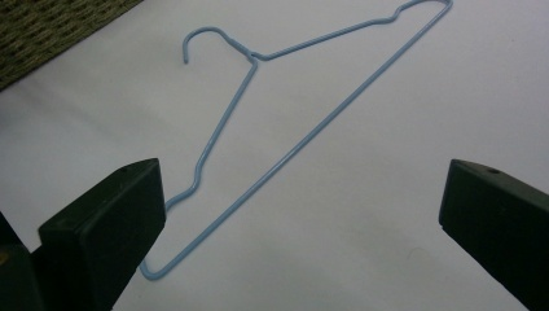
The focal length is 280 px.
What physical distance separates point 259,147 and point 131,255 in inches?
6.91

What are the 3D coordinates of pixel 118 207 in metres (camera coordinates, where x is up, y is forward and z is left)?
(-0.013, 0.068, 0.038)

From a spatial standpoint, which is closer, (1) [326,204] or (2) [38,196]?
(1) [326,204]

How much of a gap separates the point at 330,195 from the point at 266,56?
0.164m

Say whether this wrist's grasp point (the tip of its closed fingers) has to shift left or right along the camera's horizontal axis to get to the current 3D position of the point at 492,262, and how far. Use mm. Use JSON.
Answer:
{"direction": "right", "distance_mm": 50}

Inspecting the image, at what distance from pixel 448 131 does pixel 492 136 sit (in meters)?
0.032

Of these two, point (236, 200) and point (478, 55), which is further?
point (478, 55)

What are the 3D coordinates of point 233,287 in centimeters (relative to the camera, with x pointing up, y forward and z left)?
(-8.9, 19.0, 2.7)

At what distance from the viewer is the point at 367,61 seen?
0.919 feet

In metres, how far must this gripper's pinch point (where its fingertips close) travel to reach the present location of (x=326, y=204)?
0.108

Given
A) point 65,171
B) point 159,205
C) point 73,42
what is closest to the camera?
point 159,205

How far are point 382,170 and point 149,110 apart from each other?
0.730ft

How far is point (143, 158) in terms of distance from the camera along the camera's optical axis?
0.249 metres

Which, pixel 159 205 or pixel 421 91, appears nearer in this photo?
pixel 159 205

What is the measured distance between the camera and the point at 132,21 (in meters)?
0.355

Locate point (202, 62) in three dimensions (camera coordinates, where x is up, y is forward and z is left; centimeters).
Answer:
(10.0, 30.4, 7.7)

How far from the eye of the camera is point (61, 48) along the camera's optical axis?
331mm

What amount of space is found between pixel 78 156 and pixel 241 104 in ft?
0.517

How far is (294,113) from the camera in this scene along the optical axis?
0.844 feet

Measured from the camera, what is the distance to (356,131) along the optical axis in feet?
0.788

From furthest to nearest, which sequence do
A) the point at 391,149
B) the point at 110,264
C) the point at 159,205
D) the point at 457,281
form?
1. the point at 391,149
2. the point at 457,281
3. the point at 159,205
4. the point at 110,264

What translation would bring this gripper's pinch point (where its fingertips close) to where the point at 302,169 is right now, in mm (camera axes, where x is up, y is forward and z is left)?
(-5, 116, -14)

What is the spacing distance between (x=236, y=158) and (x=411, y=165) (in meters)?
0.141

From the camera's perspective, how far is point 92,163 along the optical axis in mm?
252

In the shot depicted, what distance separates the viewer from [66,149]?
26.2 centimetres

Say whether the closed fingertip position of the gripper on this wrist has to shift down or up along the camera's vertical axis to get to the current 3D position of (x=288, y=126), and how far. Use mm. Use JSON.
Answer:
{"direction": "up", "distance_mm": 32}

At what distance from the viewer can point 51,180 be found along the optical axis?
0.809 feet
